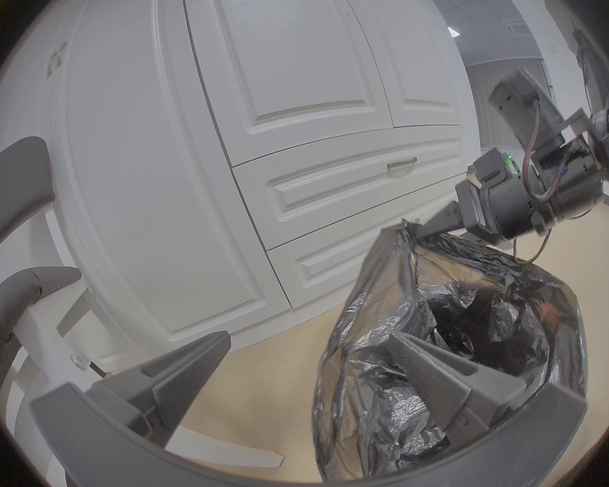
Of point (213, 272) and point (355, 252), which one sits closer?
point (213, 272)

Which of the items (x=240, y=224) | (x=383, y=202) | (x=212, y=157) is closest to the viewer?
(x=212, y=157)

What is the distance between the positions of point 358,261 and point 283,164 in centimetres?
31.2

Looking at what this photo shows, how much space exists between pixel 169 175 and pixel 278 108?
0.779ft

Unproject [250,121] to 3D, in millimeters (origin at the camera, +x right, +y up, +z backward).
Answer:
(-100, 226, -277)

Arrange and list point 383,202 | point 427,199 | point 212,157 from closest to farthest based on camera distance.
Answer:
point 212,157 < point 383,202 < point 427,199

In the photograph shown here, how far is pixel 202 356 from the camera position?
0.06 metres

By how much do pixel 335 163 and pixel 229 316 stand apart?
438 millimetres

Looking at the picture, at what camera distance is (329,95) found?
0.982 feet

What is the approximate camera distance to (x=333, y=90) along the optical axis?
297 millimetres

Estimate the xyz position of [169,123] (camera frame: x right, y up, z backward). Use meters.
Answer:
(-0.244, 0.219, -0.230)

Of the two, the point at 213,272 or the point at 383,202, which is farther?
the point at 383,202

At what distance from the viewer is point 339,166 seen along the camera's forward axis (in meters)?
0.36

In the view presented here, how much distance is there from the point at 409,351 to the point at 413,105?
0.58 m

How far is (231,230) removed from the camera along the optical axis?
13.13 inches

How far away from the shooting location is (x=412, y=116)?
1.199 ft

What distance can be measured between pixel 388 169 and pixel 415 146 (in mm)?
124

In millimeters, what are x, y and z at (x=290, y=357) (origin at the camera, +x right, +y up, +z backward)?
(-36, -293, -399)

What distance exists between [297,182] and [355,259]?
0.25m

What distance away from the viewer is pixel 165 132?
0.765 ft

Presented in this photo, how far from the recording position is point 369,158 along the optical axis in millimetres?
369

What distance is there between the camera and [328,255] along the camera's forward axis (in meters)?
0.43

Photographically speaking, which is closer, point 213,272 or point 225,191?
point 225,191
